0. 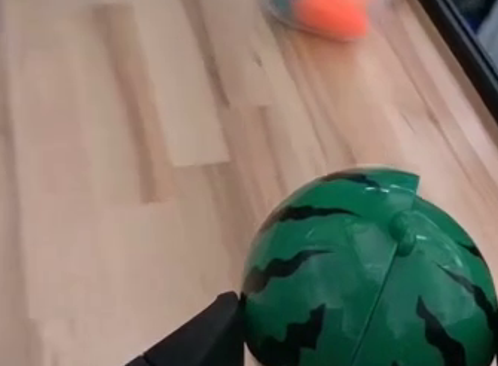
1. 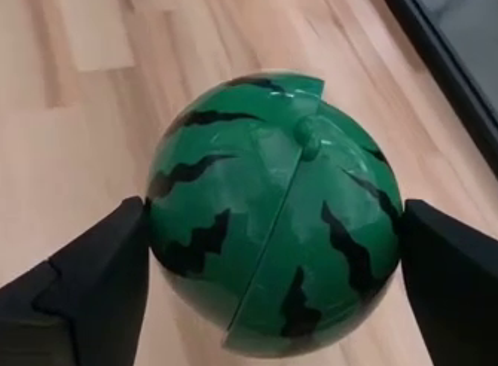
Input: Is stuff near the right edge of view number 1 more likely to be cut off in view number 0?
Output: Yes.
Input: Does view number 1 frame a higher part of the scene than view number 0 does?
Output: No.
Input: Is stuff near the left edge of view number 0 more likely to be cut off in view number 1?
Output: Yes.
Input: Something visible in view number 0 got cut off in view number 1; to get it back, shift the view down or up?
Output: Up.
